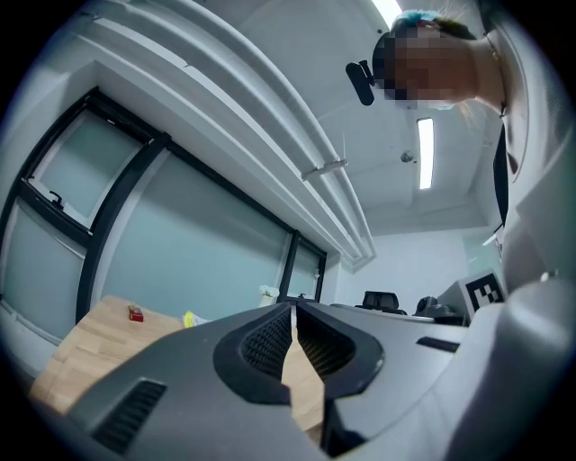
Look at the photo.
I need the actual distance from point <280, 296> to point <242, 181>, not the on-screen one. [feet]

4.1 ft

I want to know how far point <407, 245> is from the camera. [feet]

7.8 ft

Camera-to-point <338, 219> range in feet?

5.5 ft

